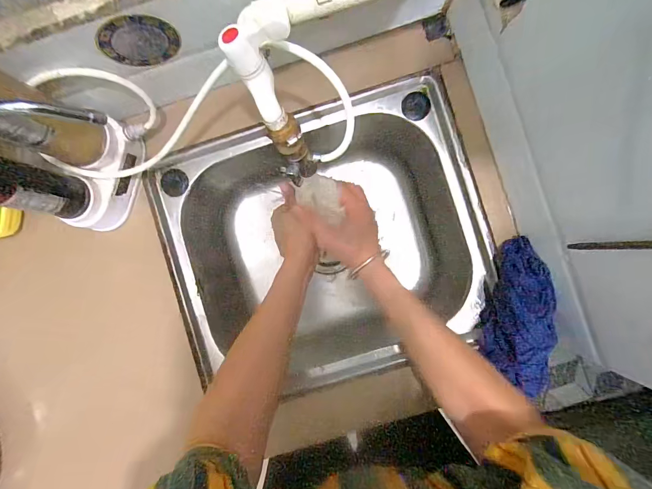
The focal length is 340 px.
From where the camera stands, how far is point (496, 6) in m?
0.36

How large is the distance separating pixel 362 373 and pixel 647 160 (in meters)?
0.38

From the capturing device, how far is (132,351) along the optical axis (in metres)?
0.64

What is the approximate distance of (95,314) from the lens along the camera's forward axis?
616 millimetres

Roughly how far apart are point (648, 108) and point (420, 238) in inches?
16.27

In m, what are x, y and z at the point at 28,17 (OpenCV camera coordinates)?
(-0.261, -0.199, 0.302)

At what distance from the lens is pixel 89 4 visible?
12.15 inches

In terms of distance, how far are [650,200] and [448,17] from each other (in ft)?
1.09

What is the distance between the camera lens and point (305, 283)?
0.45 metres

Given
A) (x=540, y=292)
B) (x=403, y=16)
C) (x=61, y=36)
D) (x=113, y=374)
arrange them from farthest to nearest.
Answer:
(x=113, y=374) → (x=403, y=16) → (x=540, y=292) → (x=61, y=36)

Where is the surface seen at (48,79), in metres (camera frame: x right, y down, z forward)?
(-0.283, -0.168, 0.352)

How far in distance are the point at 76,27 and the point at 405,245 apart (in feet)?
1.79

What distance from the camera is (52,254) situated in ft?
1.79

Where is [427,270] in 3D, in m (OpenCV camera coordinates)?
(0.187, 0.049, 0.635)

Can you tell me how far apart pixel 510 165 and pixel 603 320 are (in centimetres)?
20.8

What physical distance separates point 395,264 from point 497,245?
22.7cm

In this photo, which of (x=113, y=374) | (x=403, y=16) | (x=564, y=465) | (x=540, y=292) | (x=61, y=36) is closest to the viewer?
(x=564, y=465)

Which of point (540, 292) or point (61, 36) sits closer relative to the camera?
point (61, 36)

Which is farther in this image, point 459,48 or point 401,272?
point 401,272

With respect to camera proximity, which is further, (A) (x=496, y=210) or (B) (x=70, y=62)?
(A) (x=496, y=210)

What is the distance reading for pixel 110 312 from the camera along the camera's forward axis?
0.63m

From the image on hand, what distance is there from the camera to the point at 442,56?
1.548 feet

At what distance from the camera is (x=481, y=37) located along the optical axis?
0.43m
